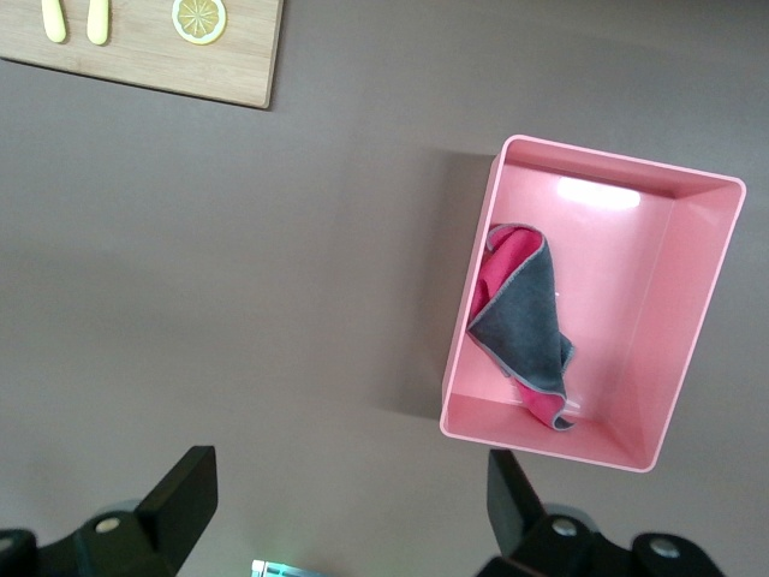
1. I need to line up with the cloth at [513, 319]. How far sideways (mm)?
right 165 millimeters
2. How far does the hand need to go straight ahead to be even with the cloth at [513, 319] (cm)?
~39 centimeters
